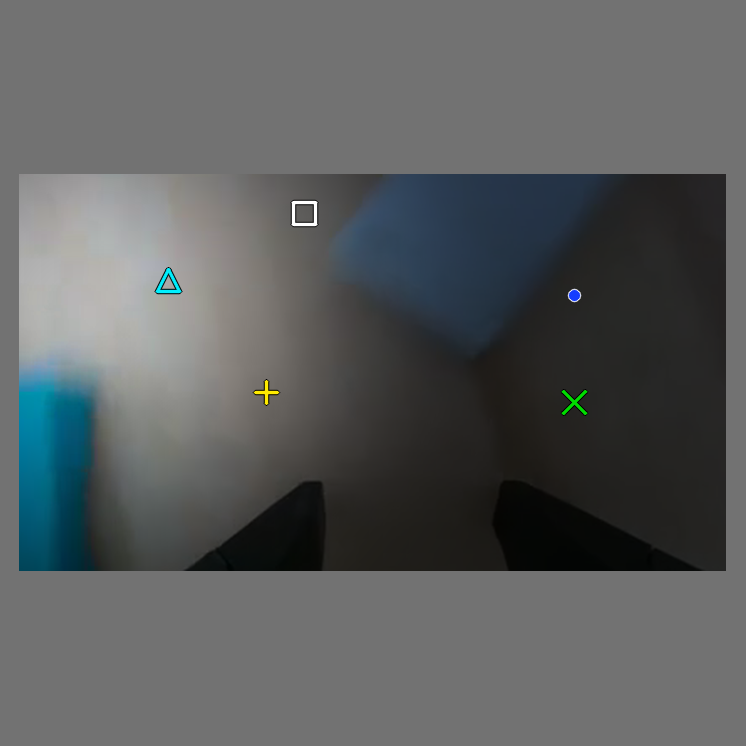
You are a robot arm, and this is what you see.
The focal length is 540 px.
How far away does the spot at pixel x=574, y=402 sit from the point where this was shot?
about 109 mm
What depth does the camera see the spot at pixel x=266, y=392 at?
about 112 mm
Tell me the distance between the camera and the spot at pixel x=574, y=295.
about 111 mm
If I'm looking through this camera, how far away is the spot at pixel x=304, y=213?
about 115 mm
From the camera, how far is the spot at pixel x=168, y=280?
about 115 mm
